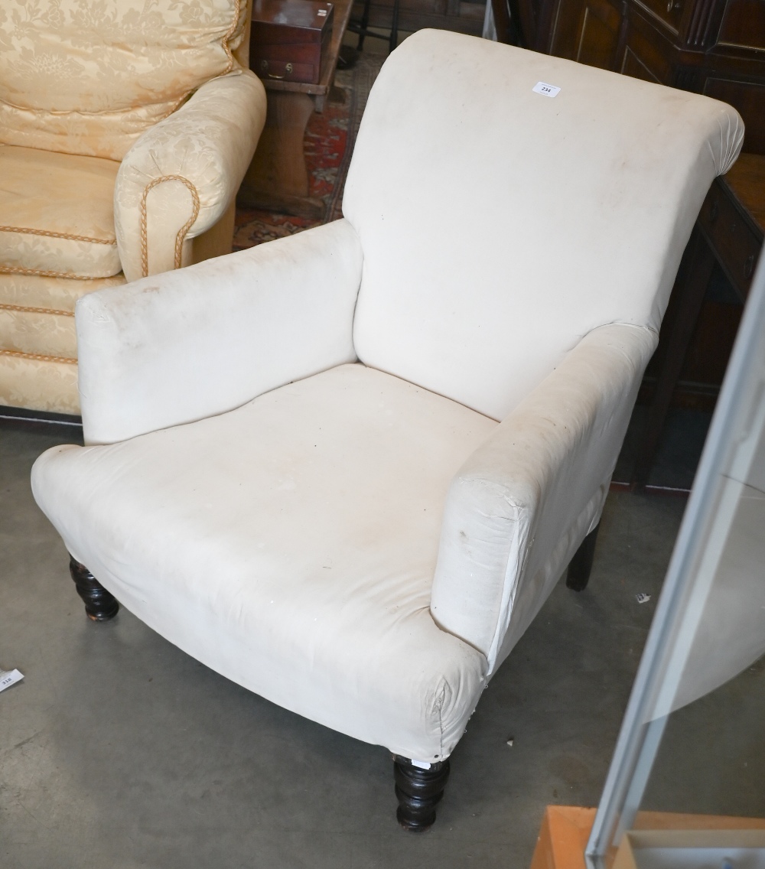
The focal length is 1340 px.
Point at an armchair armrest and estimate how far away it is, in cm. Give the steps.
Position in the image: (535, 492)
Opposite edges: (457, 635), (626, 325)
Size in pixels = √((626 − 457)² + (635 − 325)²) = 353 px
Actual size ≈ 46.3 cm
Depth = focal length × actual size / size in pixels = 1340 × 46.3 / 353 = 175.8 cm
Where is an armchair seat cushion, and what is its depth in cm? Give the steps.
Position in the image: (304, 566)
Opposite edges: (54, 447), (485, 659)
Size in pixels = √((485 − 54)² + (659 − 447)²) = 480 px
Actual size ≈ 67.0 cm
Depth = focal length × actual size / size in pixels = 1340 × 67.0 / 480 = 187.0 cm
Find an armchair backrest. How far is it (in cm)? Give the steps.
Position in the image: (516, 211)
Opposite edges: (356, 323), (701, 96)
Size in pixels = √((701 − 356)² + (323 − 96)²) = 413 px
Actual size ≈ 63.6 cm
Depth = focal length × actual size / size in pixels = 1340 × 63.6 / 413 = 206.4 cm
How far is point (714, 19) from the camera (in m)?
2.333
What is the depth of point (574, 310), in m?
2.016
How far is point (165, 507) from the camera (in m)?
1.867
